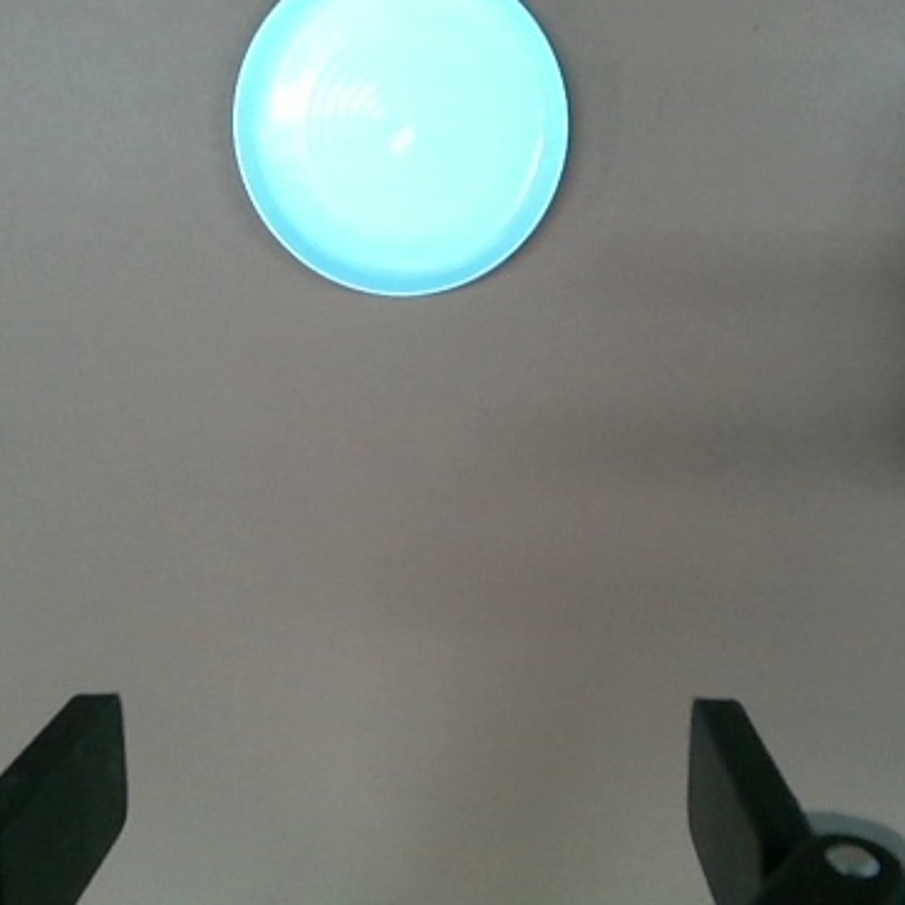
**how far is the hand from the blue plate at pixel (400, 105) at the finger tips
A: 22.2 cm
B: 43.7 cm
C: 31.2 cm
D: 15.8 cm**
B

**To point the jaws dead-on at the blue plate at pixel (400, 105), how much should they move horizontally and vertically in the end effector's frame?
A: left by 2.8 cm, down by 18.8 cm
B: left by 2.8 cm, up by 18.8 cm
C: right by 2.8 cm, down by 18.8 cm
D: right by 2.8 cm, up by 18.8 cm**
B

